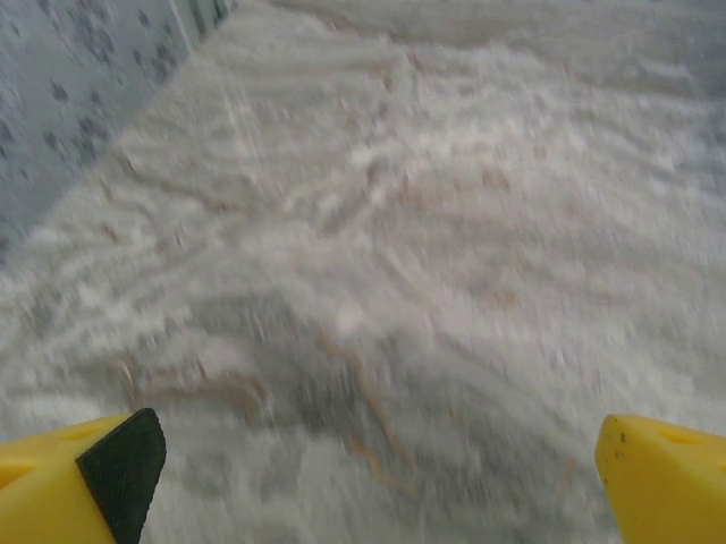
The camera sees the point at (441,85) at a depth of 29cm.
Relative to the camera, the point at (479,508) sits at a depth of 14cm.
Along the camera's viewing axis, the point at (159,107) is 30cm out.
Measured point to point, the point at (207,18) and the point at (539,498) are 47cm apart.
